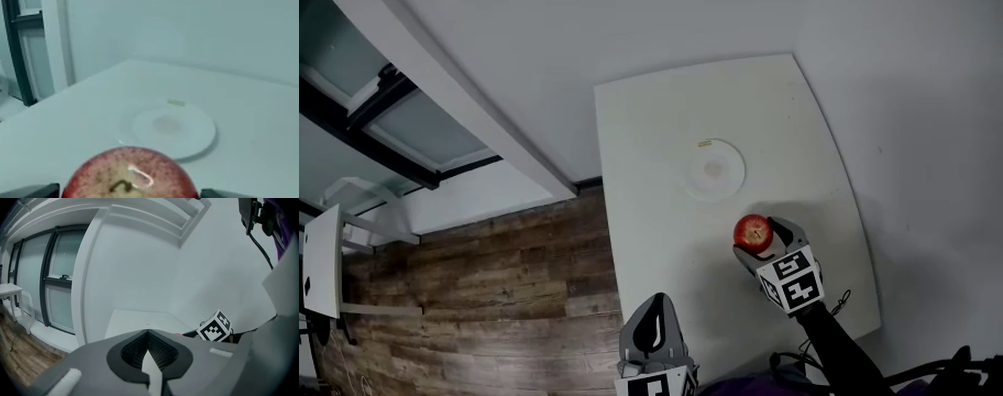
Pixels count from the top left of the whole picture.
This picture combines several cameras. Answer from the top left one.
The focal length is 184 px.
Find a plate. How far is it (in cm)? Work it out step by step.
Pixel: (171, 130)
Edges: (123, 114), (214, 139)
Apparent size = sqrt((214 - 123)**2 + (139 - 114)**2) = 94 px
Physical size ~ 15.1 cm
Distance = focal length * physical size / apparent size = 184 * 15.1 / 94 = 29.6 cm
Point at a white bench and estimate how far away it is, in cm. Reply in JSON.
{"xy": [287, 139], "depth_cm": 24.1}
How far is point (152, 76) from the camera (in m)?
0.48
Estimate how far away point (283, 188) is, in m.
0.17
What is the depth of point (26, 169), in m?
0.22
